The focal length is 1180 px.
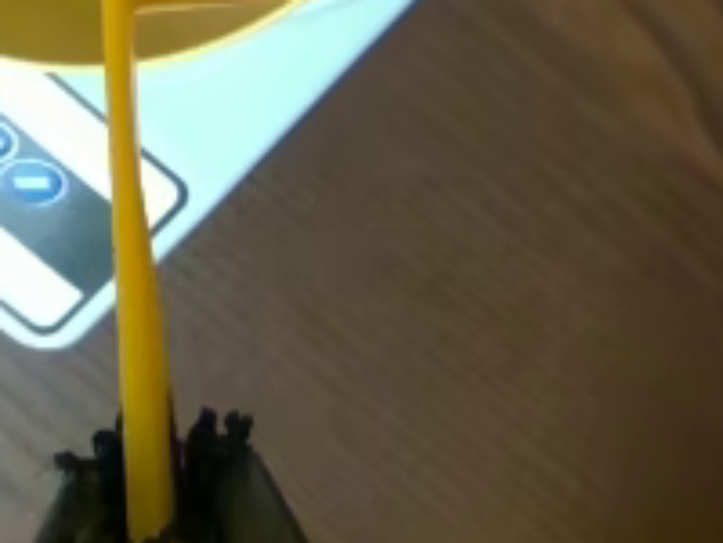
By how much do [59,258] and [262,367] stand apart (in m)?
0.062

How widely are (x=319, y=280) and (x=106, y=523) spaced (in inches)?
8.28

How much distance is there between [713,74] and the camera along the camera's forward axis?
0.281m

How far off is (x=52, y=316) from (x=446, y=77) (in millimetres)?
108

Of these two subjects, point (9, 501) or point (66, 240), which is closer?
point (66, 240)

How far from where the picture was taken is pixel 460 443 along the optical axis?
31.6cm

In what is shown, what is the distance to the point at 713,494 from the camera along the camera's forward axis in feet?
1.073

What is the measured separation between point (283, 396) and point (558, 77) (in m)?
0.104

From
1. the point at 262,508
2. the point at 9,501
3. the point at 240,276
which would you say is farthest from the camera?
the point at 9,501

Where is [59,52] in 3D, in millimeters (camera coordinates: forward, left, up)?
(184, 49, 35)

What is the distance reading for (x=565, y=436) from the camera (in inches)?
12.49

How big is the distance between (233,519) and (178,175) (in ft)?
0.609

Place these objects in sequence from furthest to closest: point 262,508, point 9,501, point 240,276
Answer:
point 9,501 > point 240,276 > point 262,508

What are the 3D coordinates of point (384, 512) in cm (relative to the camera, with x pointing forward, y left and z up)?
(32.3, -0.4, -6.2)

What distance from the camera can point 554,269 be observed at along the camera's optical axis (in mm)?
298

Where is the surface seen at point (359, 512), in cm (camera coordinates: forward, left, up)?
(32.2, 0.2, -6.2)

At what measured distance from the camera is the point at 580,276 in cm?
29.9

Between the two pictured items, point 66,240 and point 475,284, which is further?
point 475,284

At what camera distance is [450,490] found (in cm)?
32.2

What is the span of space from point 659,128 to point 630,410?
73 mm

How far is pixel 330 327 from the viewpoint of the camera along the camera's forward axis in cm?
30.0

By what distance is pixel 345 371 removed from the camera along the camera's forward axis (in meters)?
0.305

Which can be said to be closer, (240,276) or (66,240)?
(66,240)
